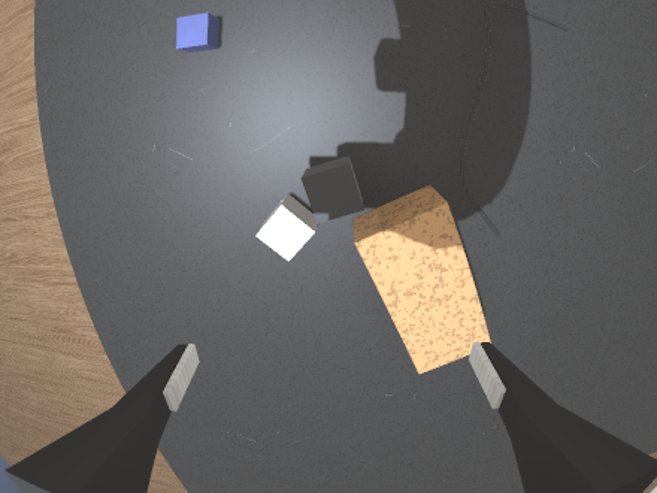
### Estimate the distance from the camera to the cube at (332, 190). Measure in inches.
~9.9 inches

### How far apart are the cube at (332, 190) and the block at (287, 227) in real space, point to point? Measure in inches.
~1.8 inches

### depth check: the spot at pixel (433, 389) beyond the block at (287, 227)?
yes

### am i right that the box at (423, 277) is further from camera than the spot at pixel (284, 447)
no

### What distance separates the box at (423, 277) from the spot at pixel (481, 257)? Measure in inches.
~3.6 inches

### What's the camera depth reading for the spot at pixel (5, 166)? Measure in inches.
~41.8 inches

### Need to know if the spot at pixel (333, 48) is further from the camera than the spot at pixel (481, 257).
no

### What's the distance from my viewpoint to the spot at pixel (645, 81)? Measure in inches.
~8.7 inches

